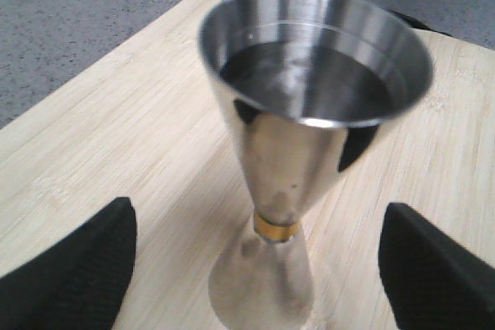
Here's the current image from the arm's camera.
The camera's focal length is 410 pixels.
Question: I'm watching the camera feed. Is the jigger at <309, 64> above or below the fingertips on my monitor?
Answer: above

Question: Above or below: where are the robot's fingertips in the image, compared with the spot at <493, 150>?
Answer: below

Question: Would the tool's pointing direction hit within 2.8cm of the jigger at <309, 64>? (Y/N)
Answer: N

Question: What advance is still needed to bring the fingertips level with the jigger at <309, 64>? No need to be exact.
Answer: 1cm

